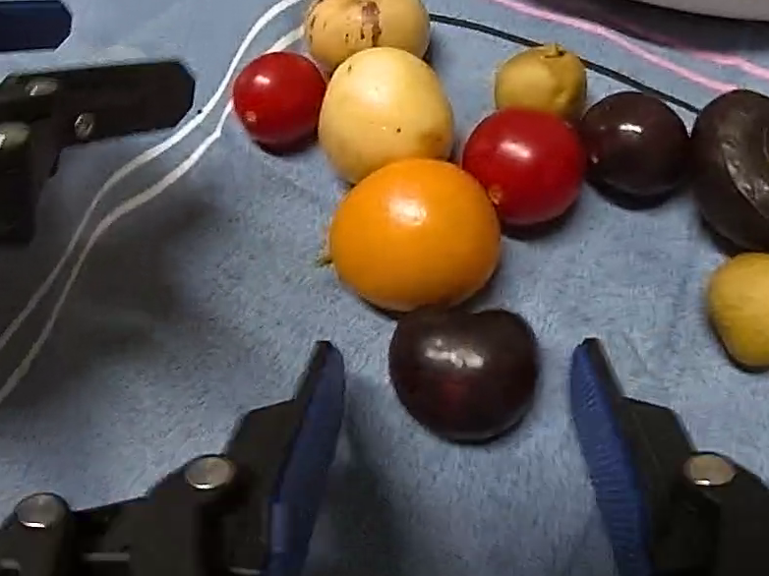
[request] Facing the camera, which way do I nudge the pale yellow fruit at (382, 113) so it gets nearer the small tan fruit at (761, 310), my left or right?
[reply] left
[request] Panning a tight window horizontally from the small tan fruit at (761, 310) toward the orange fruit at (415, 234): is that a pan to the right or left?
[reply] left
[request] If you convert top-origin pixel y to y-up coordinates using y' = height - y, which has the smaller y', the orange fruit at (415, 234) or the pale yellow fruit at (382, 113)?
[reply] the orange fruit
